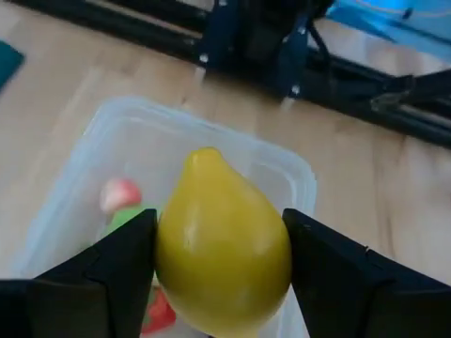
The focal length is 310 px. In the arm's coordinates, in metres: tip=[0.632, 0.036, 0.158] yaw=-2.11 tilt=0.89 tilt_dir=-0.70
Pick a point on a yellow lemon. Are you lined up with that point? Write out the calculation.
Yellow lemon: pixel (218, 253)
Going straight down, the gripper lands at: (221, 225)
Error right in the image ≈ -0.008 m
Error up in the image ≈ -0.016 m
Image right, in the arm's axes = (cos(yaw), sin(yaw)) = (cos(-2.11), sin(-2.11)) = (-0.513, -0.858)
Image up, in the arm's axes = (-sin(yaw), cos(yaw)) = (0.858, -0.513)
Move = error right × image right + error up × image up = -0.008 × (-0.513, -0.858) + (-0.016) × (0.858, -0.513) = (-0.010, 0.015) m
Goal = tip + move = (0.632, 0.036) + (-0.010, 0.015) = (0.622, 0.051) m
Distance to move = √((-0.010)² + 0.015²) = 0.018 m
Lined up (within 0.02 m)? 0.018 < 0.02, so yes
